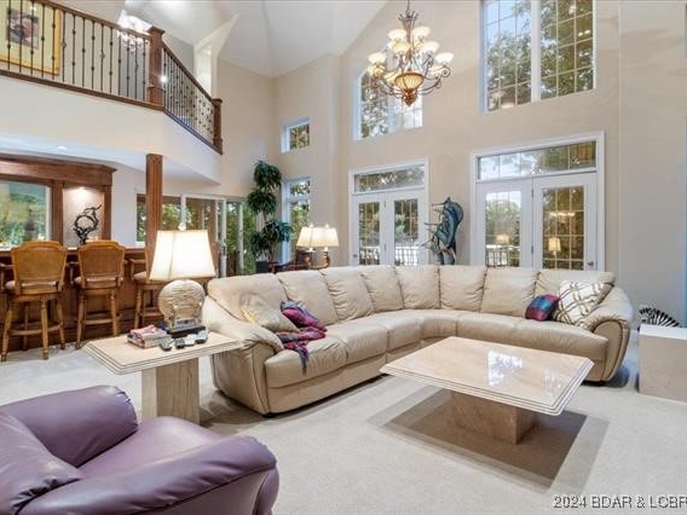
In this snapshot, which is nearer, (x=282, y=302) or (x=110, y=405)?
(x=110, y=405)

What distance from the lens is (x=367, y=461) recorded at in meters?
2.24

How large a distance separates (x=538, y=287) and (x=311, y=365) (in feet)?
8.81

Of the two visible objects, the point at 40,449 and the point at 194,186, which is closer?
the point at 40,449

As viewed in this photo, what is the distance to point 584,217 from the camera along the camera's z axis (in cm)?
540

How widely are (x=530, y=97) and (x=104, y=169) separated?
6.85 metres

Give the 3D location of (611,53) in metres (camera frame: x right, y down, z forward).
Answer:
(3.39, -2.58, 5.16)

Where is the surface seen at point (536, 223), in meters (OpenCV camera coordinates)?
(2.75, -0.49, 5.79)

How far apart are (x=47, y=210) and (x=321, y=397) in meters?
5.91

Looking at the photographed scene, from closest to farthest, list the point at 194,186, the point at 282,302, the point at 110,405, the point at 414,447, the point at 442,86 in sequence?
the point at 110,405, the point at 414,447, the point at 282,302, the point at 442,86, the point at 194,186

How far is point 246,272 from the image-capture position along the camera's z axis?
8694mm

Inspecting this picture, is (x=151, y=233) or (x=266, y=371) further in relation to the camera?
(x=151, y=233)

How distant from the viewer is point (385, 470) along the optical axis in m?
2.15

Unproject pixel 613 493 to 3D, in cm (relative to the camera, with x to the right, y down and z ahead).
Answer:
(131, 115, 198)

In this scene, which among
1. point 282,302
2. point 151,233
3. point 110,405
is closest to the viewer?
point 110,405

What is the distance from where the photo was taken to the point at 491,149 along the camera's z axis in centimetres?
611

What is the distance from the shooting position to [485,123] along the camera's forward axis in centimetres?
618

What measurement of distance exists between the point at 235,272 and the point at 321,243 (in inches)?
180

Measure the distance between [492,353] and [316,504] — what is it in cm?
163

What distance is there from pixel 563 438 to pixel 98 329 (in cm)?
496

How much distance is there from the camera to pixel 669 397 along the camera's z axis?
3.08 metres

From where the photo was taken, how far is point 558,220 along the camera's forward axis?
5642mm

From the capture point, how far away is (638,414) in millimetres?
2826
